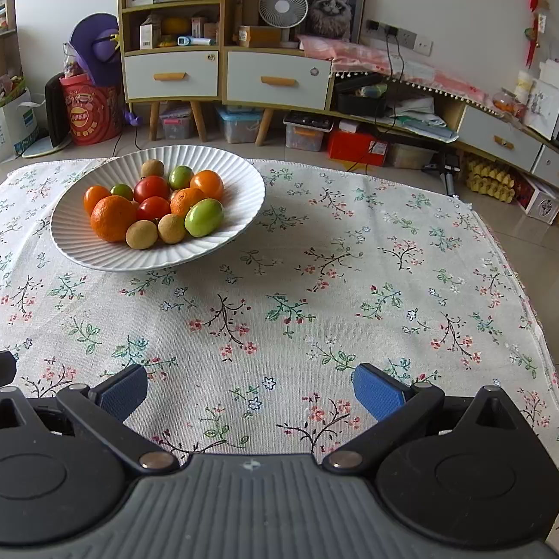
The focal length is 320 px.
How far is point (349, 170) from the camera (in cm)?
107.2
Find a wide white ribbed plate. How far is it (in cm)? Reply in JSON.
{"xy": [75, 237], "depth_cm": 25.1}
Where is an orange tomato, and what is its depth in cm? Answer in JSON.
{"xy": [208, 181], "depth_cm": 28.7}
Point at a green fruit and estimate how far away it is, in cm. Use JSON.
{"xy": [204, 218], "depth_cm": 24.7}
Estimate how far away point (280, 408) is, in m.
0.200
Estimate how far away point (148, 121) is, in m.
1.137
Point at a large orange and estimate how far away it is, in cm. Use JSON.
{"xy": [113, 214], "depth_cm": 24.5}
